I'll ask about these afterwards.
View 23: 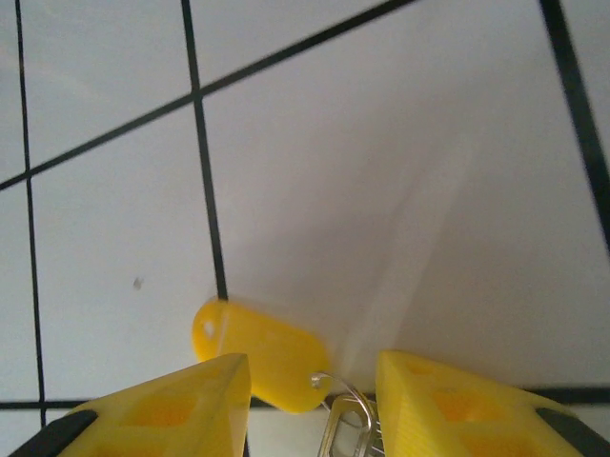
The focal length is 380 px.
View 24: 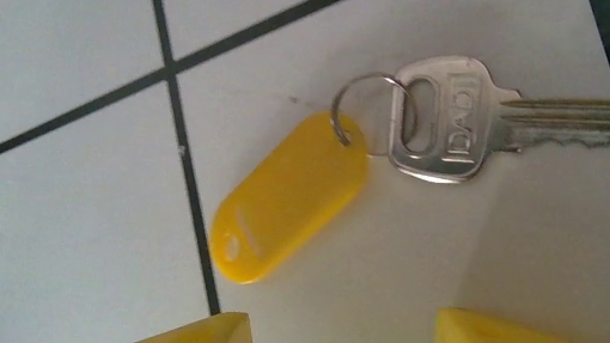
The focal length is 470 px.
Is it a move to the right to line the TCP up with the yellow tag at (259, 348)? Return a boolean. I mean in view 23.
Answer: false
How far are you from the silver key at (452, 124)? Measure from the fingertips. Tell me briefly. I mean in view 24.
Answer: Close to 47 millimeters.
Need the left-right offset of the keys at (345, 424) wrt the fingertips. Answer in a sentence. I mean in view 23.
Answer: That's 9 millimeters to the right.
